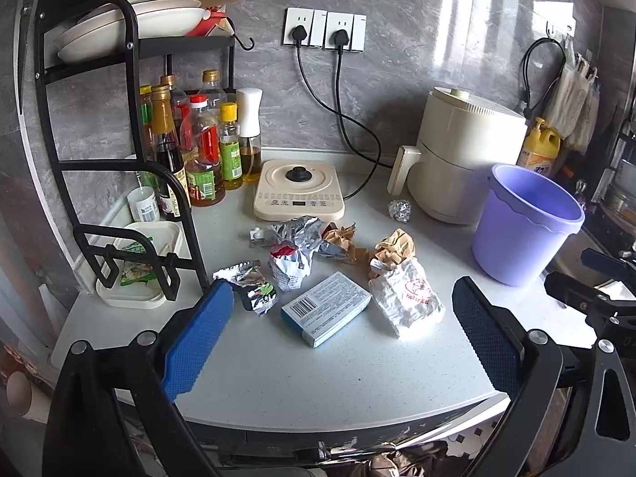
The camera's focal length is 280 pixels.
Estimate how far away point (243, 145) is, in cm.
56.5
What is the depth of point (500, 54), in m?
0.574
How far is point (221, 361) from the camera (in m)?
0.264
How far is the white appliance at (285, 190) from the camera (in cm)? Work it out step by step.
Physical size ≈ 16.9 cm
Edge pixels: (256, 190), (340, 190)
Size in the image = 340 − 256 = 84 px
Depth = focal length × physical size ÷ size in the image = 280 × 16.9 ÷ 84 = 56.3 cm
